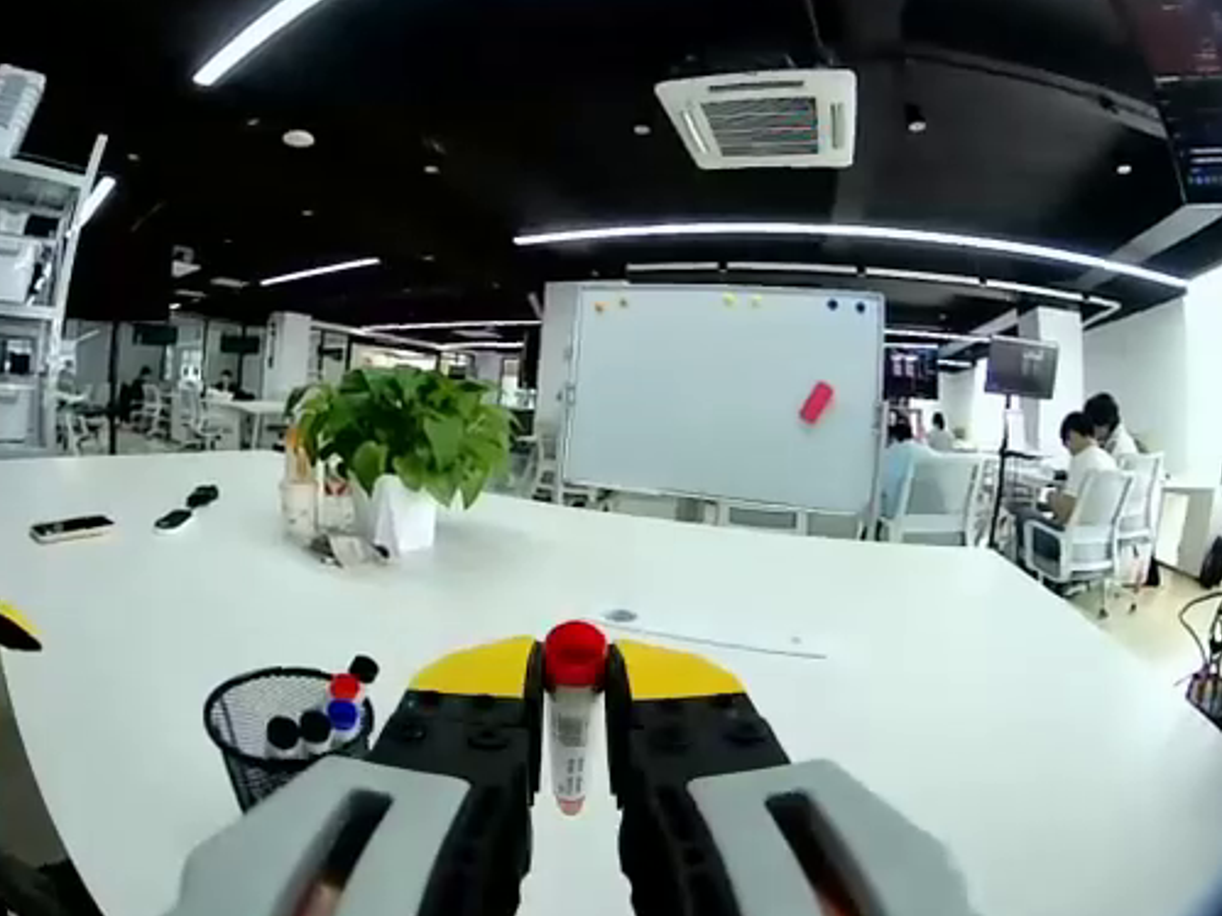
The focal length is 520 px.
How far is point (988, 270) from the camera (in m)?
3.831
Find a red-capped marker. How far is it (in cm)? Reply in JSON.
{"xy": [574, 650], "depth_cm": 10.5}
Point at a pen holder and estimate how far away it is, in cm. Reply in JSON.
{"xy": [236, 711], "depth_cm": 19.9}
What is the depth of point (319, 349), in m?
5.134
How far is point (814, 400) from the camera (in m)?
1.237
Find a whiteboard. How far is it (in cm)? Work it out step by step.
Pixel: (694, 375)
Endpoints: (715, 497), (737, 290)
Span in pixels = sqrt((737 - 715)^2 + (497 - 290)^2) = 208 px
Real span: about 57.4 cm
Distance = focal length * real span / span in pixels = 520 * 57.4 / 208 = 143.5 cm
